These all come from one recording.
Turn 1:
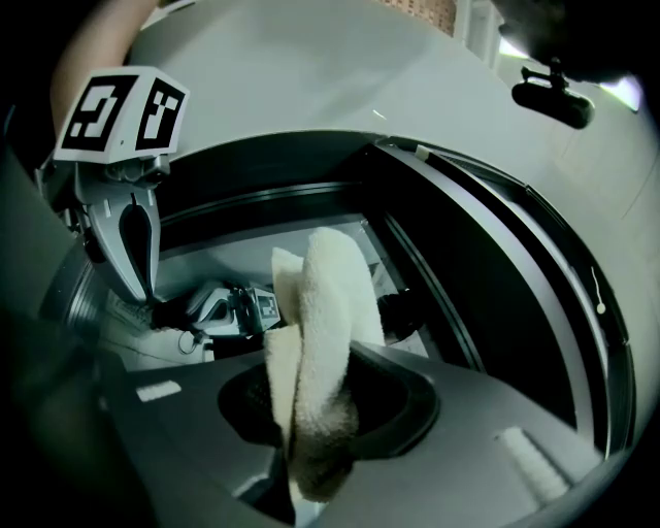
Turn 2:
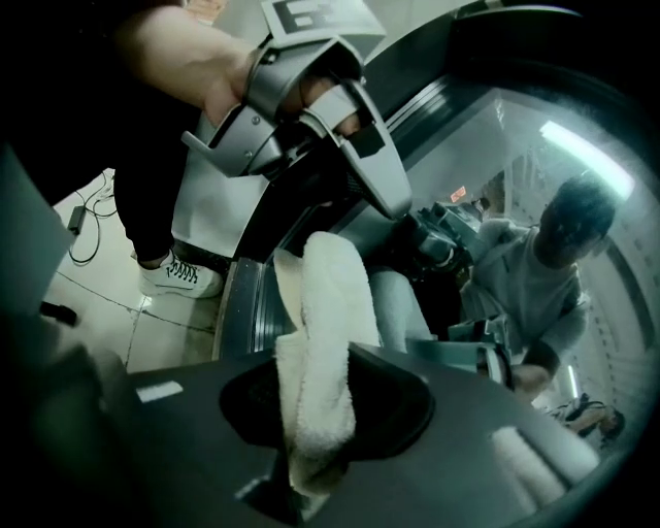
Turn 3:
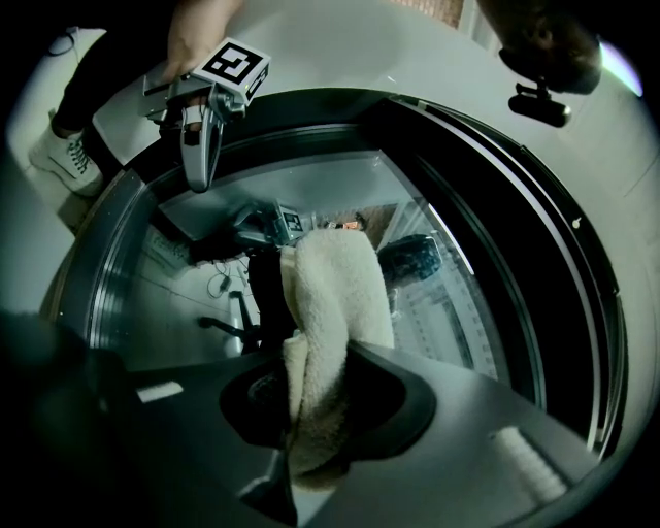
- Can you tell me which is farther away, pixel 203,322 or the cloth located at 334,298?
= pixel 203,322
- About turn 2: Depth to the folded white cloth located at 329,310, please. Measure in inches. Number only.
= 3.7
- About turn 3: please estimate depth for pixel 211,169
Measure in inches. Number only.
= 6.4
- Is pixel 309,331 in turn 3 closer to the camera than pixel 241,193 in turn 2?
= yep
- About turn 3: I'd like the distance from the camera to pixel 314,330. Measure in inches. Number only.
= 3.5
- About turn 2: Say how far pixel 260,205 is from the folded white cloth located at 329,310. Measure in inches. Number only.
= 11.7
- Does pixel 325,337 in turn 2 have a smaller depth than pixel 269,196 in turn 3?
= yep
